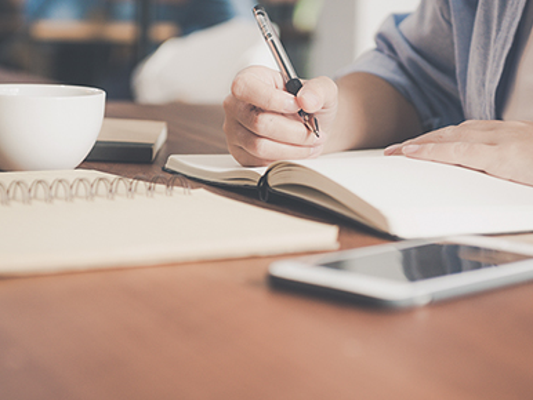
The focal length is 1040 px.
(1) Between the smartphone and the open notebook at 413,196, what's closest to the camera?
Solution: The smartphone.
(2) how much farther is the pen at 283,64 compared to the spiral wire binding at 28,191
Answer in centimetres.
Solution: 16.5 centimetres.
(3) At what distance from the camera does the white coffee cup appear, in centimetres?
Solution: 62.6 centimetres.
(4) Is the surface at 384,309 or is the surface at 450,3 the farther one from the camera?
Solution: The surface at 450,3.
(5) Does the surface at 94,275 sit beyond the 90 centimetres mark from the camera?
Solution: No.
(6) What depth would a depth sensor at the camera report for the surface at 425,32, in centimetres?
Solution: 96.0 centimetres.
(7) Compute the norm of the vector from the open notebook at 413,196 to the smartphone at 423,269. Answer in centimetres.
Solution: 9.5 centimetres.
